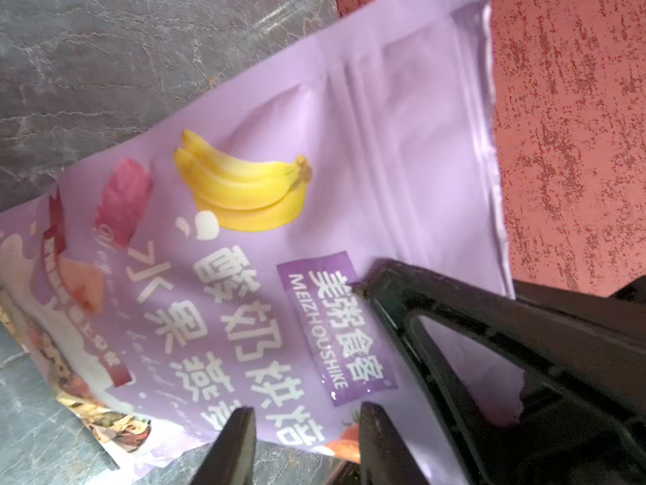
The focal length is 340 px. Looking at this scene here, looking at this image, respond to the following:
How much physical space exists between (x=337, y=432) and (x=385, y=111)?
0.10 metres

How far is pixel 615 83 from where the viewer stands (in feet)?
1.66

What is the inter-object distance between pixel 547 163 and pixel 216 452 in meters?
0.63

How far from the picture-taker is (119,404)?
0.489 feet

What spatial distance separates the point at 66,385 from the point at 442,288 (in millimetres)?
171

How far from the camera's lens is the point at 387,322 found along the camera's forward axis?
0.10 meters

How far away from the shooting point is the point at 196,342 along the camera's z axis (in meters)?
0.12

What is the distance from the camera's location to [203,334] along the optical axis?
0.401 feet

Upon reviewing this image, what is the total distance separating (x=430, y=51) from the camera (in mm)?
80

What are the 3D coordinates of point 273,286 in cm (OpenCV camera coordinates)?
(-1.6, 1.3, 11.3)

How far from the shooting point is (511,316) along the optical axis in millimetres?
88

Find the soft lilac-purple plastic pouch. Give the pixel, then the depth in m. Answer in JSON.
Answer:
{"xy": [299, 240], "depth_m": 0.107}

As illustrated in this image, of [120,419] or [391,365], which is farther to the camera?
[120,419]

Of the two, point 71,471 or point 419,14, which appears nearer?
point 419,14

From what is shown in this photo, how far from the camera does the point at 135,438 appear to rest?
0.20 m

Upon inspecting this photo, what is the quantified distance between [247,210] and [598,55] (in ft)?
2.09

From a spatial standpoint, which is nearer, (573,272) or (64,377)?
(64,377)

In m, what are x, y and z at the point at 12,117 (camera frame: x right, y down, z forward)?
(-0.183, -0.069, 0.192)
